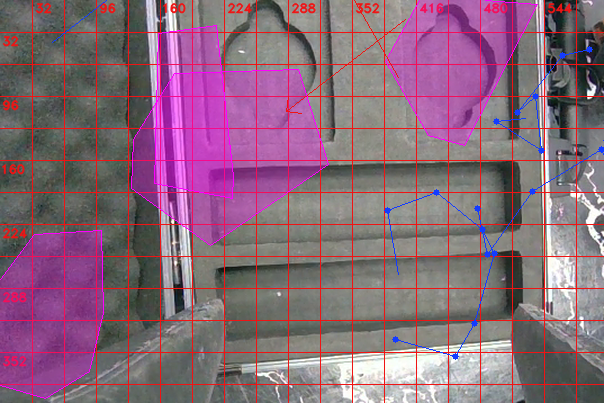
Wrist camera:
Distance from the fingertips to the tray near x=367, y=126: 14.4 cm.
